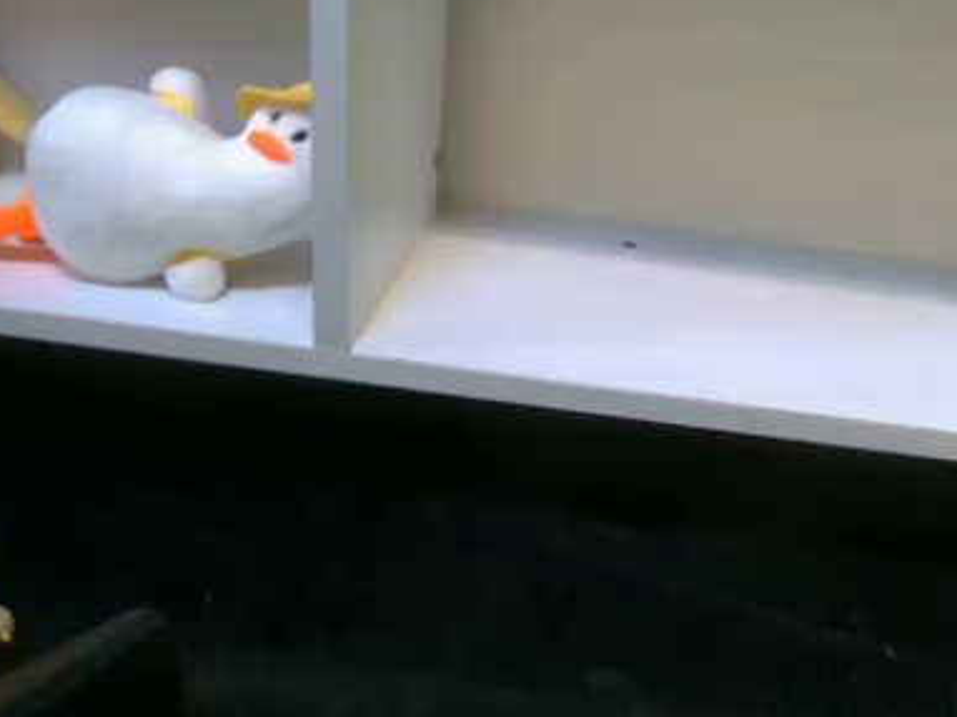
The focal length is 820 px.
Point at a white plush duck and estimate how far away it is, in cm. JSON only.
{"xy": [166, 199], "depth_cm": 30.6}
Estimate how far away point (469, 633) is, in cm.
31.0
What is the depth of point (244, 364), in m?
0.31
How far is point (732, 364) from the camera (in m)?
0.34
